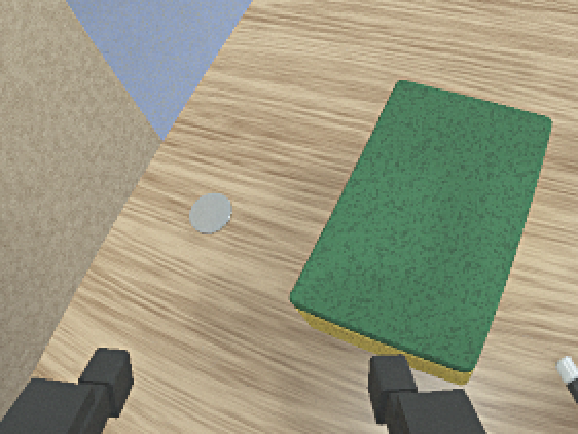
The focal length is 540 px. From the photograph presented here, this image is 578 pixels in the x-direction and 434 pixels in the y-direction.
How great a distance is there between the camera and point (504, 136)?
19.9 centimetres

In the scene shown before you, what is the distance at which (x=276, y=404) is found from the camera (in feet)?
0.696

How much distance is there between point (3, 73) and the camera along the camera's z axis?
0.543 meters

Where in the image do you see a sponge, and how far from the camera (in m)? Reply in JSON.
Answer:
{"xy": [426, 229], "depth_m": 0.192}

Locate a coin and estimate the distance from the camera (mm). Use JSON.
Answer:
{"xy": [210, 212], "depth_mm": 258}

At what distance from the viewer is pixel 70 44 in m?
0.620

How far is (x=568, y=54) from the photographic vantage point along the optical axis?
0.250 meters

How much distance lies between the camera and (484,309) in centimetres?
17.3

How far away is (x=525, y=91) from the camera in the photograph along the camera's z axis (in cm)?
24.7

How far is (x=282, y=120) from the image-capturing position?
0.275 m
